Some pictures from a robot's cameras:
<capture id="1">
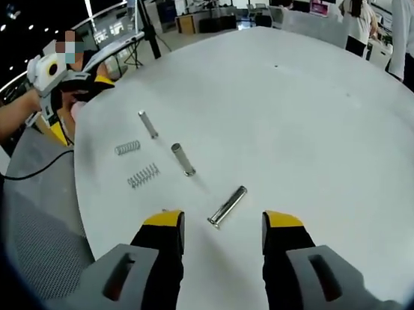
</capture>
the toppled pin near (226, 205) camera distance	18.0 centimeters
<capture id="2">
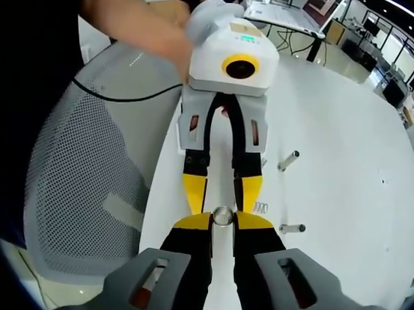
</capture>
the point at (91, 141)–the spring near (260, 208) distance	26.7 centimeters
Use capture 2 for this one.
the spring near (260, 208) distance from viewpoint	22.9 centimeters
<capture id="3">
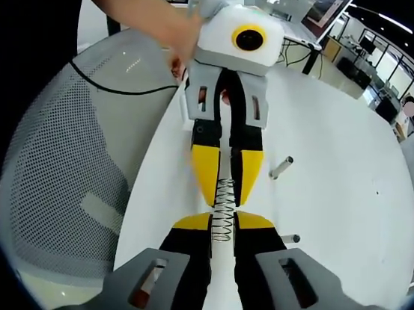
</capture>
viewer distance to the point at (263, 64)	12.0 centimeters
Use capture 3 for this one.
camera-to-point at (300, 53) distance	198.5 centimeters
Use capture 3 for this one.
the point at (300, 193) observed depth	23.4 centimeters
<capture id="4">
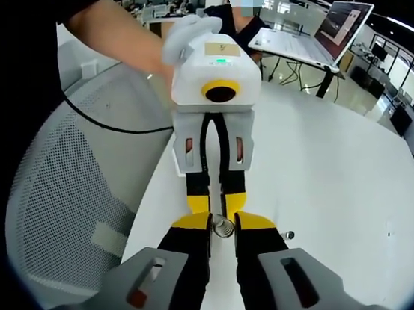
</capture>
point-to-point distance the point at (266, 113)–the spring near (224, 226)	33.1 centimeters
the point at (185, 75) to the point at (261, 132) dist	27.1 centimeters
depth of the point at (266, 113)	36.9 centimeters
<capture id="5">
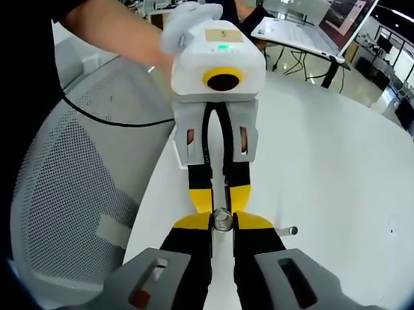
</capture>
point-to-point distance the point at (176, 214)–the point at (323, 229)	24.7 centimeters
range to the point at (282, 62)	176.0 centimeters
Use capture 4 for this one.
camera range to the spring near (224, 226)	11.2 centimeters
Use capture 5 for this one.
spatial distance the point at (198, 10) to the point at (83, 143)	20.6 centimeters
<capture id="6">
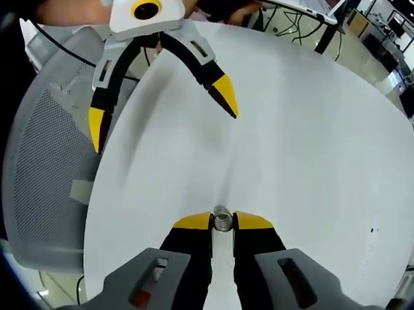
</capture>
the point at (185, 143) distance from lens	24.0 centimeters
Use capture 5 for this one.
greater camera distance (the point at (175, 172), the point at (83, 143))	the point at (175, 172)
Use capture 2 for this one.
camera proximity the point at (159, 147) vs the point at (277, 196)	the point at (277, 196)
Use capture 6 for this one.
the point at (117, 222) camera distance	20.3 centimeters
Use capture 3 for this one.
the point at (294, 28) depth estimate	38.5 centimeters
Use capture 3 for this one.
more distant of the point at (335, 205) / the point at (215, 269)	the point at (335, 205)
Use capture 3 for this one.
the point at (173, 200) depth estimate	21.5 centimeters
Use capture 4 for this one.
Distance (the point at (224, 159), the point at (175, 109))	6.9 centimeters
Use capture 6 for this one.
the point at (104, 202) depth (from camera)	21.2 centimeters
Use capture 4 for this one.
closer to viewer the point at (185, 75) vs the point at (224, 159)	the point at (185, 75)
